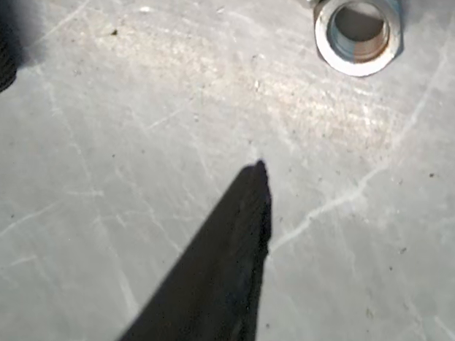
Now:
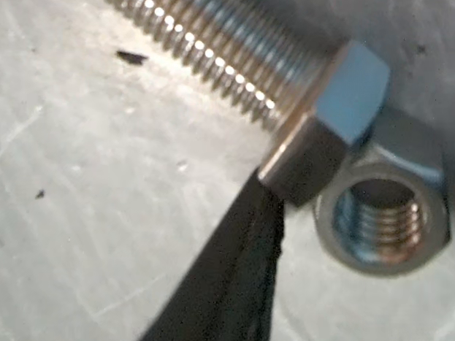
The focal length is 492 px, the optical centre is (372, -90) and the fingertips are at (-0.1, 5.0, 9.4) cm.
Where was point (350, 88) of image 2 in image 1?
out of view
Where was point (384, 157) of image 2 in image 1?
out of view
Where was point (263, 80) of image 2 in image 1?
out of view
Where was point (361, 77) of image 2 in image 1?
out of view
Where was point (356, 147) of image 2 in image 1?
out of view
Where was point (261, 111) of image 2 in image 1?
out of view
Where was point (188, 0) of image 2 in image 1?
out of view
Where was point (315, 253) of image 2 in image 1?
[310, 74]
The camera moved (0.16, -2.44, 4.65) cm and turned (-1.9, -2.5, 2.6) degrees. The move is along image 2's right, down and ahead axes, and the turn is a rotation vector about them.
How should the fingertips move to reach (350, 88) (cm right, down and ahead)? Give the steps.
Match in image 1: out of view, so can't triangulate
Depth ≈ 7.6 cm
Right of the camera ≈ -0.3 cm
Down from the camera ≈ 2.6 cm
From the fingertips = (right, down, depth) - fingertips = (-0.3, 2.6, 7.6) - (-0.1, 5.0, 9.4) = (-0.2, -2.4, -1.8) cm
Between the fingers? no
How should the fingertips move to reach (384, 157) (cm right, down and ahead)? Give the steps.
Match in image 1: out of view, so can't triangulate
Depth ≈ 8.4 cm
Right of the camera ≈ 0.2 cm
Down from the camera ≈ 3.9 cm
From the fingertips = (right, down, depth) - fingertips = (0.2, 3.9, 8.4) - (-0.1, 5.0, 9.4) = (0.3, -1.1, -1.0) cm
Between the fingers? maybe
